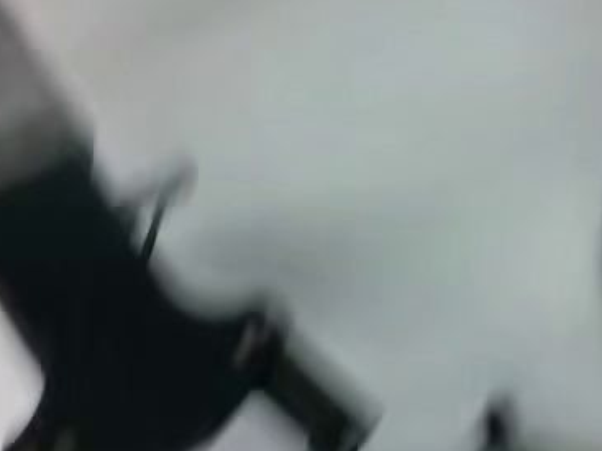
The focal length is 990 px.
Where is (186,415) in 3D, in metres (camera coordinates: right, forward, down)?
(-0.033, 0.293, 0.056)

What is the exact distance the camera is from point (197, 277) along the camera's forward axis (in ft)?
1.576

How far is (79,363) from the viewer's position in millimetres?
297

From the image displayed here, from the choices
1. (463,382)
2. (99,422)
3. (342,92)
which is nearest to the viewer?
(99,422)

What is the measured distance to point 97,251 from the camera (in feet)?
1.013

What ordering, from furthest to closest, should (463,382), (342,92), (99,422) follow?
(342,92) > (463,382) > (99,422)

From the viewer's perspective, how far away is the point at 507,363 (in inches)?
17.13

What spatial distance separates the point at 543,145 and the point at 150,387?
0.883ft

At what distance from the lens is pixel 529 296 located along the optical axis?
0.450 meters

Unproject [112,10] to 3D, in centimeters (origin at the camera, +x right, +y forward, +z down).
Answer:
(-10.6, 57.6, -12.2)

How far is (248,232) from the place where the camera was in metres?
0.489

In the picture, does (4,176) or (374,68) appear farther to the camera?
(374,68)

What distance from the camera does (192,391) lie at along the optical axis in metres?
0.297

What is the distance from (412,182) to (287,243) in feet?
0.226

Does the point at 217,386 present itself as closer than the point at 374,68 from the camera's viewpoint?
Yes

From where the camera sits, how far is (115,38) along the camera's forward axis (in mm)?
565

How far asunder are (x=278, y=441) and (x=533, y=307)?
0.426ft

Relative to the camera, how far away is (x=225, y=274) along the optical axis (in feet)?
1.572

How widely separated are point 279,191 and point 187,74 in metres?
0.094

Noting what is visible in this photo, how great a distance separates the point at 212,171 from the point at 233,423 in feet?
0.446

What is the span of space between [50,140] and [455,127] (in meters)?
0.248

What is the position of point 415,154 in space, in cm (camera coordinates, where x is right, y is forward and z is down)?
(5.8, 49.7, -3.6)
